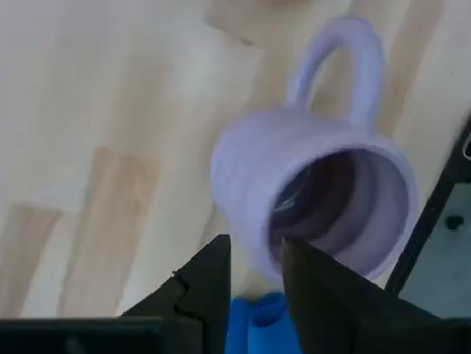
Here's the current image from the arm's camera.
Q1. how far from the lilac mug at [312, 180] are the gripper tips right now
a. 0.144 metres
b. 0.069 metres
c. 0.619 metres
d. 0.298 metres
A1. a.

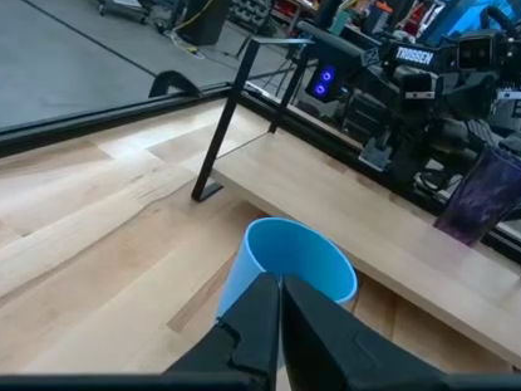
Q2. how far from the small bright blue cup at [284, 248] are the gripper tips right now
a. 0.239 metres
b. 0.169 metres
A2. b.

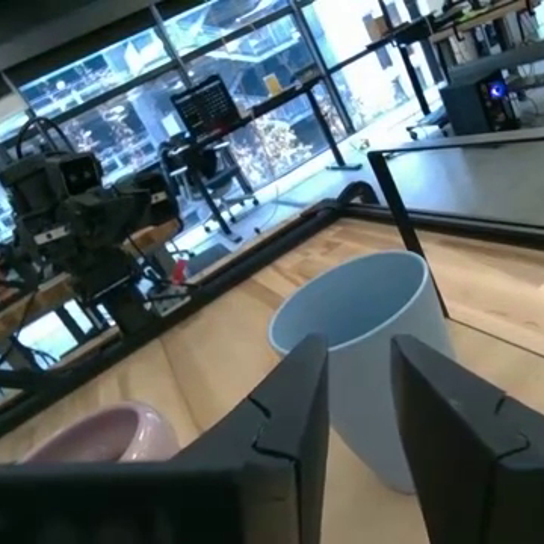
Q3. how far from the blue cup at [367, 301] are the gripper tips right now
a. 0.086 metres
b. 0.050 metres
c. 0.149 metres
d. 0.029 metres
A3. c.

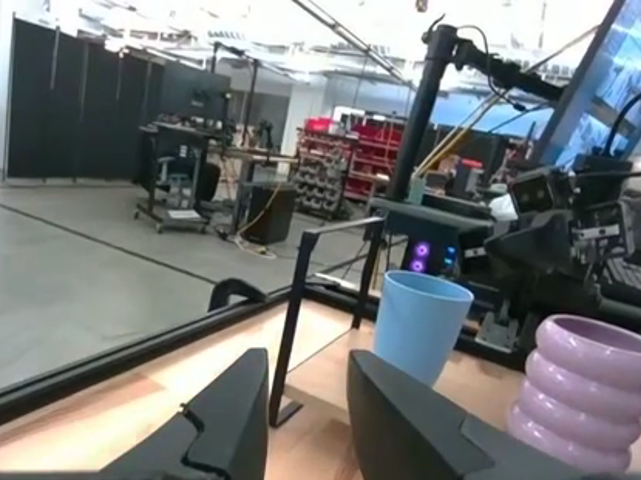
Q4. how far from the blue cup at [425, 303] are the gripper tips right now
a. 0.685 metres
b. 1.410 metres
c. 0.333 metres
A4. c.

